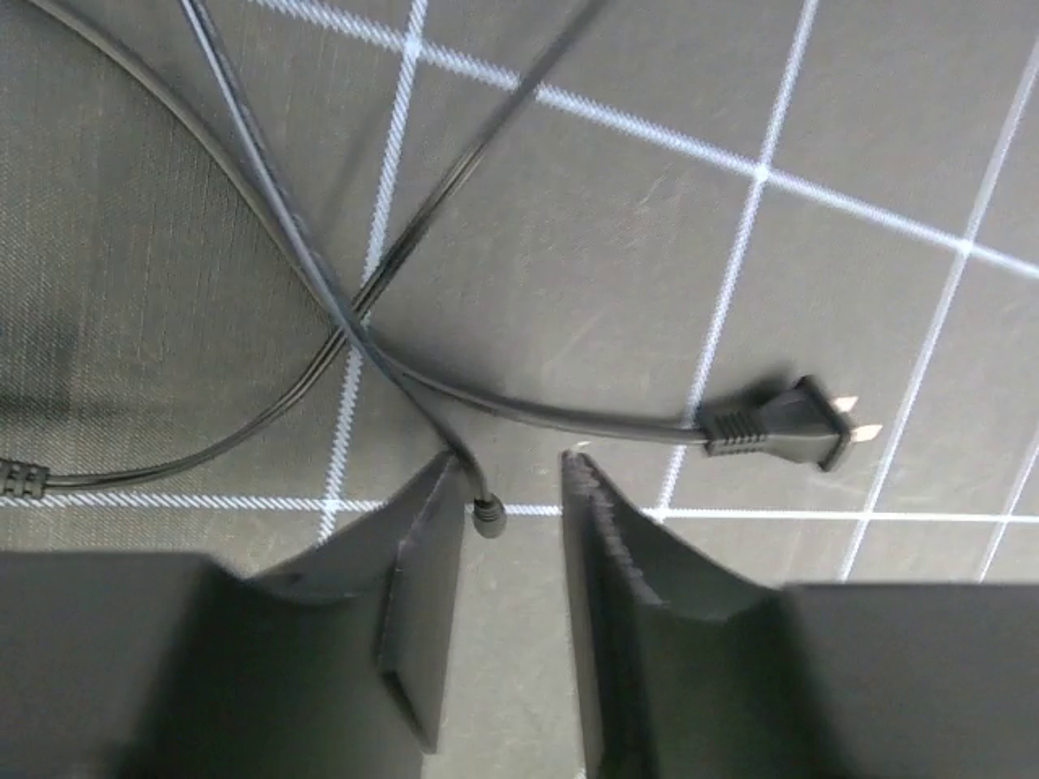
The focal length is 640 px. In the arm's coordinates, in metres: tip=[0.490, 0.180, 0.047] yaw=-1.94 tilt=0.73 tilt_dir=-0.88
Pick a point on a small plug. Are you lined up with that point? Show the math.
Small plug: at (799, 426)
Spot straight below the gripper: (477, 436)
Gap right in the image ≈ 0.104 m
Gap up in the image ≈ -0.006 m
Image right, in the arm's axes = (cos(yaw), sin(yaw)) = (cos(-1.94), sin(-1.94)) = (-0.361, -0.933)
Image up, in the arm's axes = (-sin(yaw), cos(yaw)) = (0.933, -0.361)
Move = gap right × image right + gap up × image up = 0.104 × (-0.361, -0.933) + (-0.006) × (0.933, -0.361) = (-0.043, -0.095) m
New position = tip + move = (0.490, 0.180) + (-0.043, -0.095) = (0.447, 0.085) m
Length of the move = √((-0.043)² + (-0.095)²) = 0.104 m
Lined up (within 0.02 m)? 0.104 ≥ 0.02, so no
